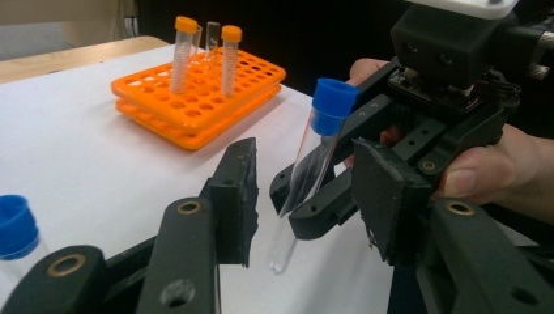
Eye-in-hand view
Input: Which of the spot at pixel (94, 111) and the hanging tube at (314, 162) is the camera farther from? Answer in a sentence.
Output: Between the spot at pixel (94, 111) and the hanging tube at (314, 162), the object deeper in the scene is the spot at pixel (94, 111).
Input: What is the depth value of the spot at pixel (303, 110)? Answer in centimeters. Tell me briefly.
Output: The spot at pixel (303, 110) sits 48.2 centimetres from the camera.
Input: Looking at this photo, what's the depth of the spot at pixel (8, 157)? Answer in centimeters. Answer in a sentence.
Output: Seen from the camera, the spot at pixel (8, 157) lies at a depth of 26.8 centimetres.
